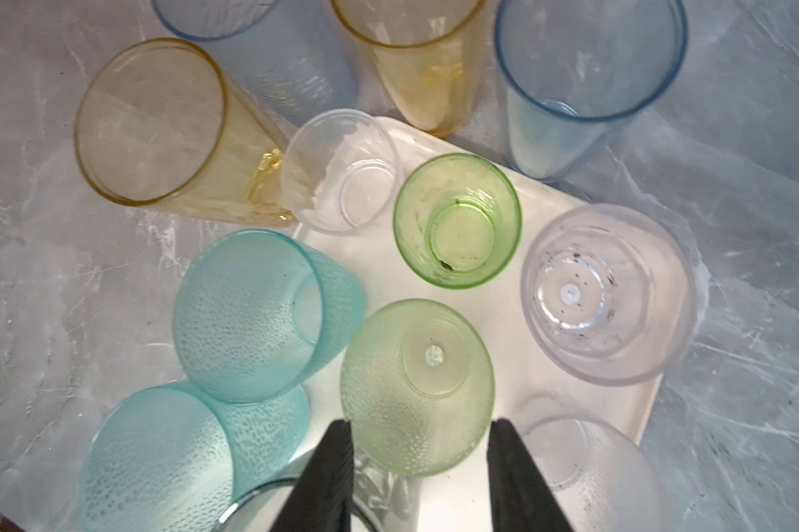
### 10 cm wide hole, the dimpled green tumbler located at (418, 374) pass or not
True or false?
True.

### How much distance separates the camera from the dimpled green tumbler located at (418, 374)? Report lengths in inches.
The dimpled green tumbler located at (418, 374) sits about 7.9 in away.

